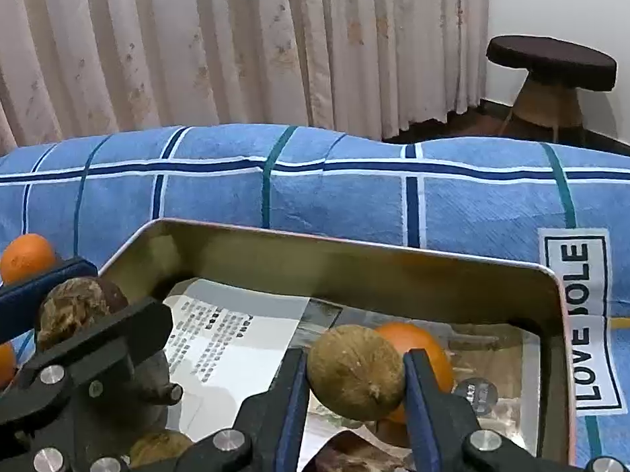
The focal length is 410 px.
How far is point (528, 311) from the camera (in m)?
0.166
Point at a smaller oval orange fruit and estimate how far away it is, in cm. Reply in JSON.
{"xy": [27, 254], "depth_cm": 21.8}
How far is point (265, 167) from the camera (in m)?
0.215
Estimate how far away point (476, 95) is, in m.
2.150
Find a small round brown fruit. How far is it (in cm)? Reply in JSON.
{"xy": [356, 369], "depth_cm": 10.4}
